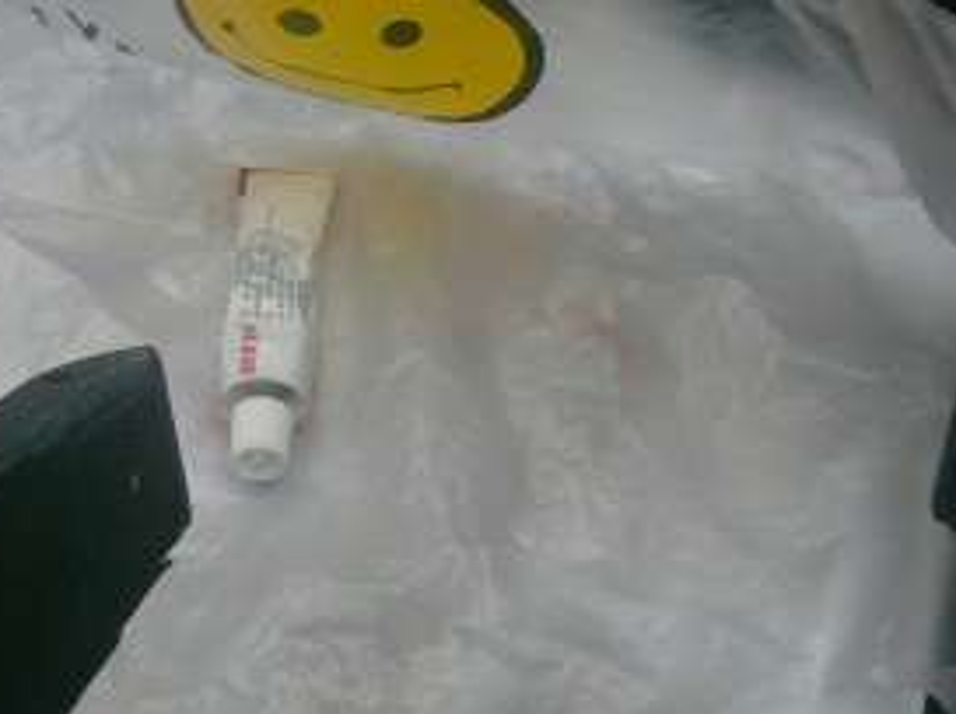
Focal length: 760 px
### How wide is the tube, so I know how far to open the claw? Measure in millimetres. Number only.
23

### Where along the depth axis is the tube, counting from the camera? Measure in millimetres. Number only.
206

